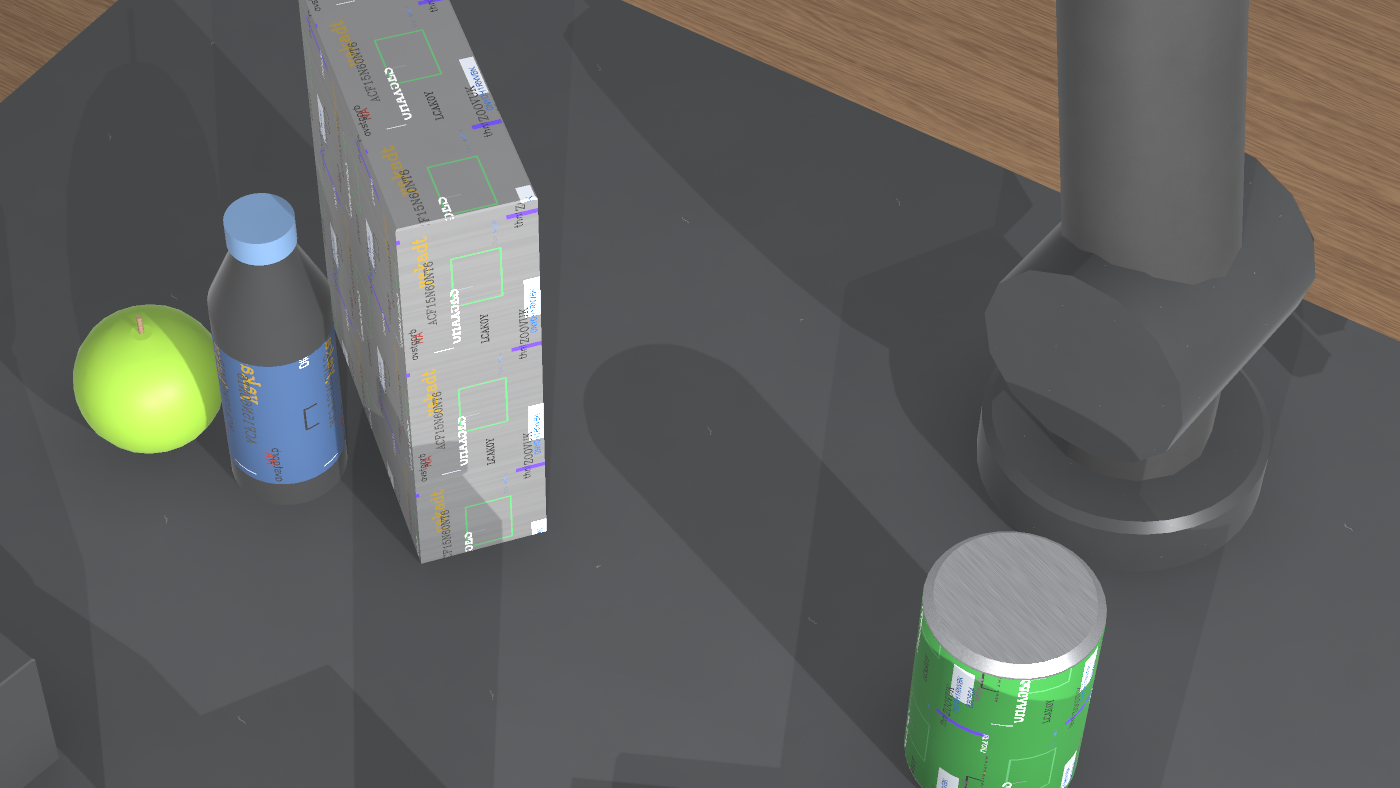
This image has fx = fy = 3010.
From the lens, the box seen at (430, 267) is about 1.21 m away.
The distance from the camera to the spot at pixel (537, 619) is 1.33 m.
The box seen at (430, 267) and the can seen at (1003, 664) are 0.28 m apart.
The bottle seen at (276, 357) is at a depth of 1.29 m.
The photo places the can seen at (1003, 664) at a depth of 1.19 m.
Measured from the camera, the spot at pixel (1131, 727) is 1.30 m away.
